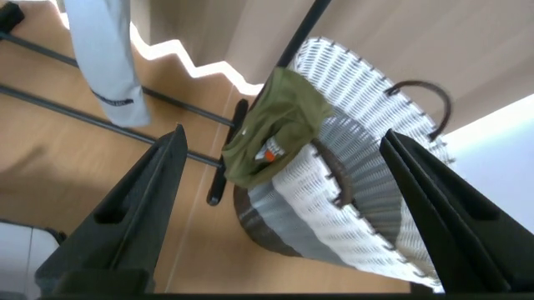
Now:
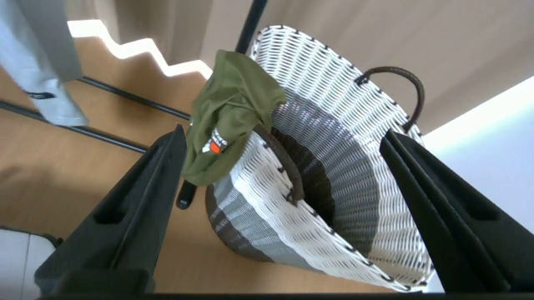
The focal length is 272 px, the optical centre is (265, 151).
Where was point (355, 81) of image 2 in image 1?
[385, 92]
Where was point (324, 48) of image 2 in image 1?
[357, 61]
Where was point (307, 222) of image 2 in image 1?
[349, 223]
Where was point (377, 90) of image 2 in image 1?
[405, 102]
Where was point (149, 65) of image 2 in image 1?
[176, 66]
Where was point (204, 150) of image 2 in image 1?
[257, 157]
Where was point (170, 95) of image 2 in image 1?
[195, 95]
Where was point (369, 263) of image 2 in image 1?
[404, 261]
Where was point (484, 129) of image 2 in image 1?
[495, 135]
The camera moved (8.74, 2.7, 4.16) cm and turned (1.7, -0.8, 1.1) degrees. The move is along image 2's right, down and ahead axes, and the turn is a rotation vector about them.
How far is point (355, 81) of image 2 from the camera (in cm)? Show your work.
Same point in image 1: (385, 92)
Lens distortion: small
With the camera's turn undone = (385, 92) rotated by (-1.7, 0.8, -1.1) degrees = (388, 98)
Parallax in x = 388 - 355 = 33 px
Pixels from centre = 388 - 265 = 123 px
Depth = (focal length * move right - pixels from centre * move ahead) / parallax = (272 * 8.74 - 123 * 4.16) / 33 = (2377.28 - 511.68) / 33 = 1865.6 / 33 = 56.5 cm
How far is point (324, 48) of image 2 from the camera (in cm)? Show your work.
Same point in image 1: (357, 61)
Lens distortion: small
With the camera's turn undone = (357, 61) rotated by (-1.7, 0.8, -1.1) degrees = (359, 68)
Parallax in x = 359 - 324 = 35 px
Pixels from centre = 359 - 265 = 94 px
Depth = (focal length * move right - pixels from centre * move ahead) / parallax = (272 * 8.74 - 94 * 4.16) / 35 = (2377.28 - 391.04) / 35 = 1986.24 / 35 = 56.7 cm
